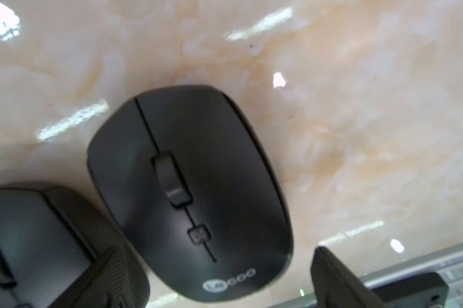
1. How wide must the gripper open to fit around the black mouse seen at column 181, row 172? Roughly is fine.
2 inches
